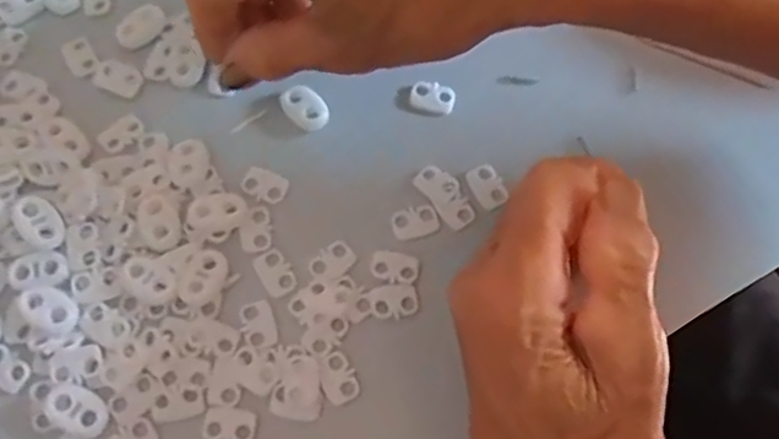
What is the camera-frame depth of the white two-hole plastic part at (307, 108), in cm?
29.1
